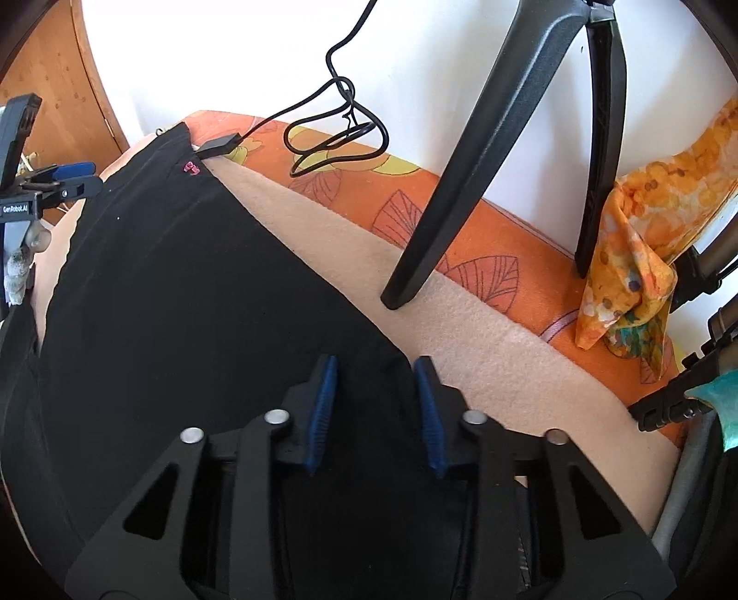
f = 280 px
[request] i need the depth for the pants located at (x=185, y=300)
Round it. Tell me briefly.
[reply] Around 13 centimetres.
[request] i need the depth for the spot at (x=302, y=305)
Round it. Tell me briefly.
[reply] Around 13 centimetres.
[request] i need the depth for the spot at (x=304, y=138)
Round it. Tell me briefly.
[reply] Around 22 centimetres.
[request] i need the depth for the spot at (x=235, y=172)
Round it. Tell me briefly.
[reply] Around 20 centimetres.
[request] i need the depth for the spot at (x=308, y=178)
Round it. Tell me briefly.
[reply] Around 19 centimetres.
[request] i need the depth for the spot at (x=489, y=162)
Round it. Tell me briefly.
[reply] Around 8 centimetres.
[request] What is the true 3D distance from the spot at (x=282, y=253) to the spot at (x=304, y=138)? Round it. Answer in a sentence.
[reply] I get 14 centimetres.
